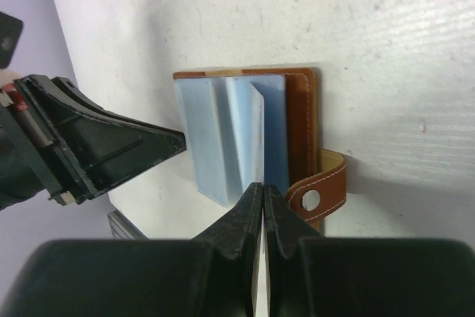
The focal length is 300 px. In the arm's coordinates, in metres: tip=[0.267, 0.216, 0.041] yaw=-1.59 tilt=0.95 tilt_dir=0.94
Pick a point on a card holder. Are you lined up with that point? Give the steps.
Card holder: at (317, 164)
Where the gripper would land if it went straight down: (298, 174)
Error right in the picture: about 0.010 m
Error up in the picture: about 0.007 m
Picture right, in the arm's axes = (cos(yaw), sin(yaw)) = (cos(-1.59), sin(-1.59)) = (-0.019, -1.000)
Picture up, in the arm's axes = (-sin(yaw), cos(yaw)) = (1.000, -0.019)
Move = error right * picture right + error up * picture up = 0.010 * (-0.019, -1.000) + 0.007 * (1.000, -0.019) = (0.007, -0.010) m
Goal = tip + move = (0.267, 0.216) + (0.007, -0.010) = (0.274, 0.206) m
Length of the move = sqrt(0.007^2 + (-0.010)^2) = 0.012 m
Lined up (within 0.02 m)? 0.012 < 0.02, so yes
